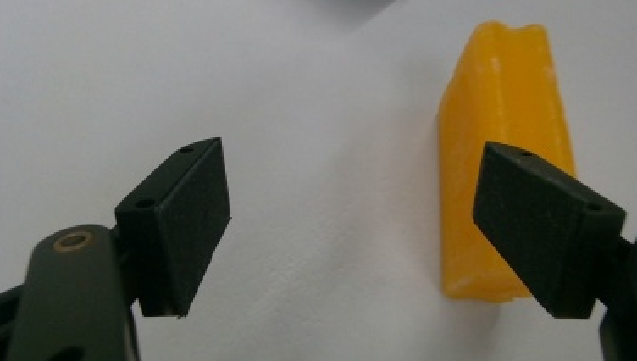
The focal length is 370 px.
Estimate the real-world distance between pixel (295, 339) and pixel (307, 219). Give it in centimetres. Number only. Answer: 5.5
Check whether pixel (512, 17) lies at a greater depth than pixel (490, 327). Answer: yep
Find the depth of pixel (492, 338). Give it in centimetres. Number only. Answer: 16.3
Compare pixel (295, 339) with pixel (268, 127): which one is closer to the camera? Answer: pixel (295, 339)
Distance of pixel (307, 219) from the lens? Give it in centimetres. Number only. Answer: 18.5
What's the z-distance of pixel (26, 109) from the camera? Give it in centimetres. Number only. Answer: 21.2
